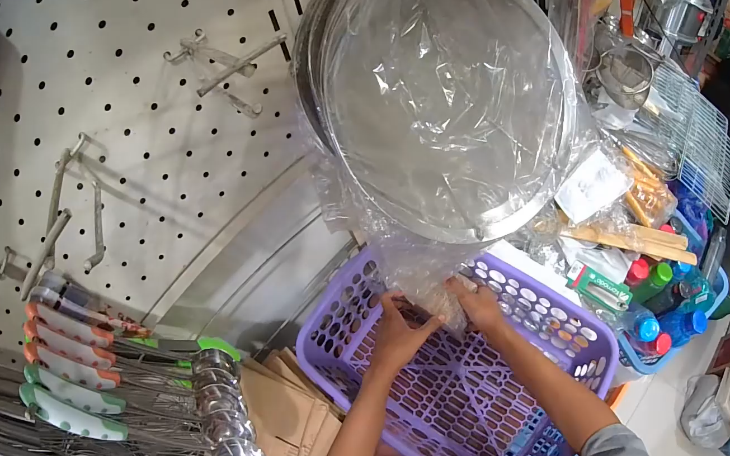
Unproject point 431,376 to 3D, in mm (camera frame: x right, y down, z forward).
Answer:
(113, 265, 567)

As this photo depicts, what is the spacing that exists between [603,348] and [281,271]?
1.719 ft

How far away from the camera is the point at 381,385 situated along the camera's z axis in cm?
43.2

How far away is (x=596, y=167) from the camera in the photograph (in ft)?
2.03

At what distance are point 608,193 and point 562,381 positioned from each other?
1.385ft

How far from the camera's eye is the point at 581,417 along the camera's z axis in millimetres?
298

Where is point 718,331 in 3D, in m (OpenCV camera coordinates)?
(1.749, 0.476, 0.970)

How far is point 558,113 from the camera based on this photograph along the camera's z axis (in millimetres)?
328

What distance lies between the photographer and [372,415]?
40.3cm

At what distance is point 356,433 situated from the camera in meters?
0.38

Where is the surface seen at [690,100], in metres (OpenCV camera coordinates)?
(0.953, -0.445, 0.644)

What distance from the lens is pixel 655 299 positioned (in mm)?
571

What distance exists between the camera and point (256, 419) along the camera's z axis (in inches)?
17.02

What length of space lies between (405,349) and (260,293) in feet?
0.81

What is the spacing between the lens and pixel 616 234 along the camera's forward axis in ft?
1.79

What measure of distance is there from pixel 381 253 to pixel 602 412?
325 millimetres
